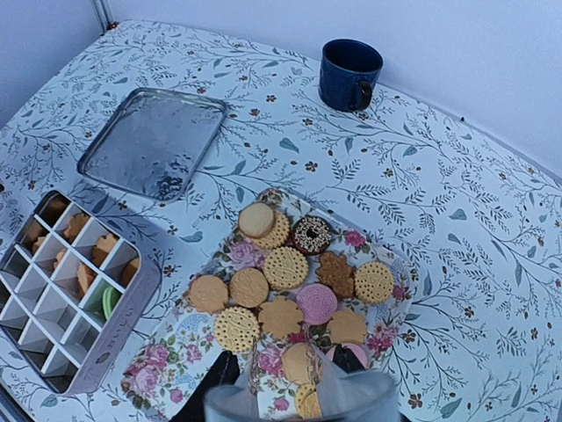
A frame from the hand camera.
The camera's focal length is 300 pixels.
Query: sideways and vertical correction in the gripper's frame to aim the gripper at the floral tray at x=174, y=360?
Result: left: 11 centimeters / down: 17 centimeters
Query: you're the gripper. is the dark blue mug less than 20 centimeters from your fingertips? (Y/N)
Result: N
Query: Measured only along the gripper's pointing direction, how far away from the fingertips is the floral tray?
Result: 12 centimeters
